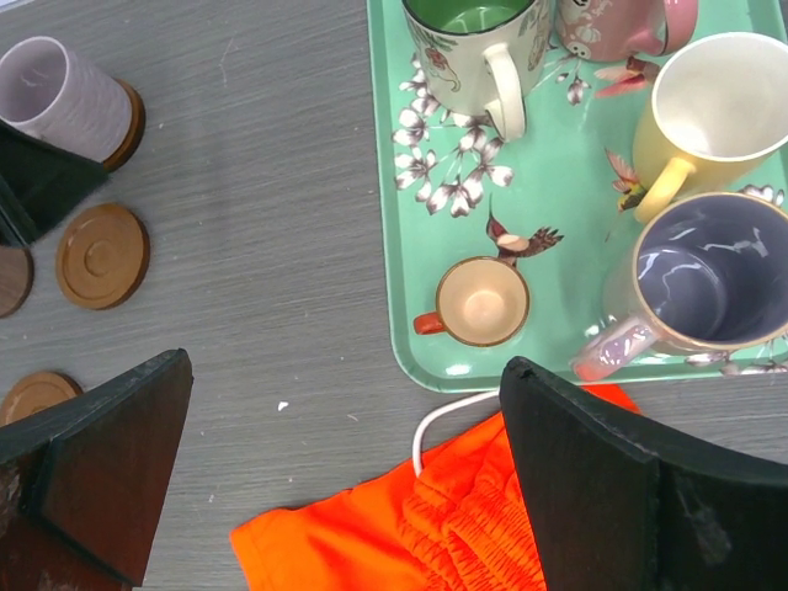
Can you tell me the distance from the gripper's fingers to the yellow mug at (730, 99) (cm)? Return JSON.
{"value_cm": 35.0}
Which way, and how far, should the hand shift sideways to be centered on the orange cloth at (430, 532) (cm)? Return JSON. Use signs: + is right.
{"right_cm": 5.6}
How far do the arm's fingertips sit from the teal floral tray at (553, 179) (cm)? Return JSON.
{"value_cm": 34.3}
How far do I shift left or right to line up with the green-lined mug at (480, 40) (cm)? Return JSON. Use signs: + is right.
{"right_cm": 8.9}
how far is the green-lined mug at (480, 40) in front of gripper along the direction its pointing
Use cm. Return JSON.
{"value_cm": 27.8}
